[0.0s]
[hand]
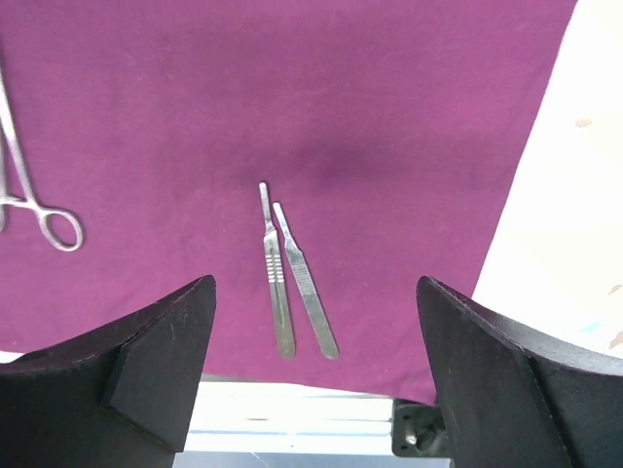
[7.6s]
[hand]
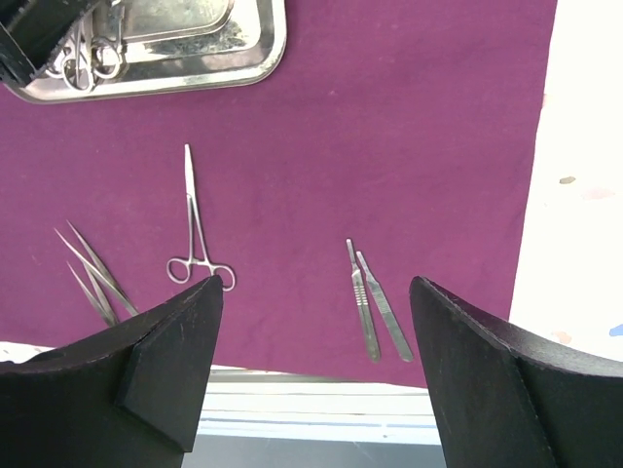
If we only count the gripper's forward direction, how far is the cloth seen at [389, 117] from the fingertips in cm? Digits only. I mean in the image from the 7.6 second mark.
15.5
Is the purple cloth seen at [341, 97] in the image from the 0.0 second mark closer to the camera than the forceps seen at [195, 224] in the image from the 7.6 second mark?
Yes
